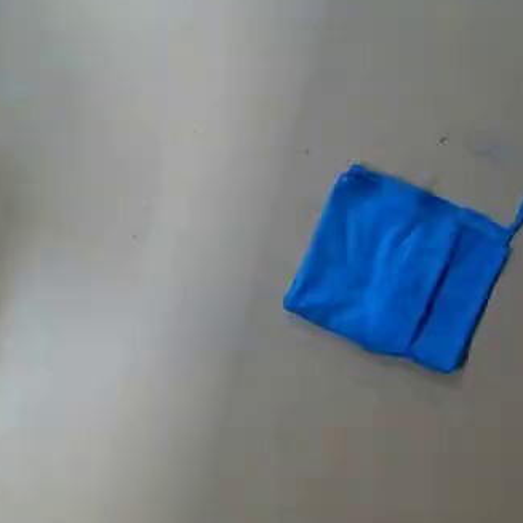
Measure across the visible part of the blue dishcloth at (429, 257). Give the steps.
Real span ≈ 16.9 cm
Endpoints: (324, 211), (493, 285)
Span in the image = √((493 - 324)² + (285 - 211)²) = 184 px
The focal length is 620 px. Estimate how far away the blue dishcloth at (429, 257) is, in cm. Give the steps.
Distance = focal length · real span / span in the image = 620 · 16.9 / 184 = 56.9 cm
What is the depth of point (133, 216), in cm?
57.3
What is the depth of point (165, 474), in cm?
61.1
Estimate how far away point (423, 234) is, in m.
0.558
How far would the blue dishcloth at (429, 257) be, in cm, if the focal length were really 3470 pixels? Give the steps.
Distance = focal length · real span / span in the image = 3470 · 16.9 / 184 = 318.7 cm
